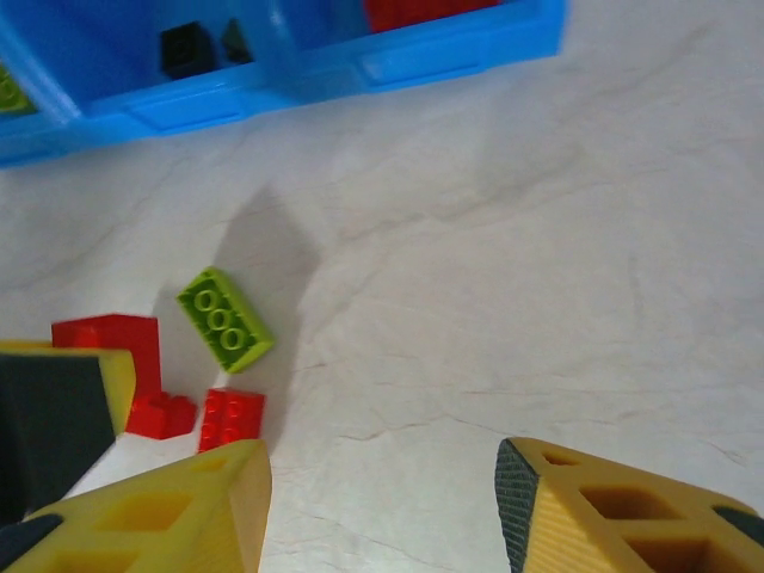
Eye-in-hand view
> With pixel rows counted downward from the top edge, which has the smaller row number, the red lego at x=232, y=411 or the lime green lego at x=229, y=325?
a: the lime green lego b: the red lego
a
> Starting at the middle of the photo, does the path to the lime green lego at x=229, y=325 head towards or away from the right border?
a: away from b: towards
a
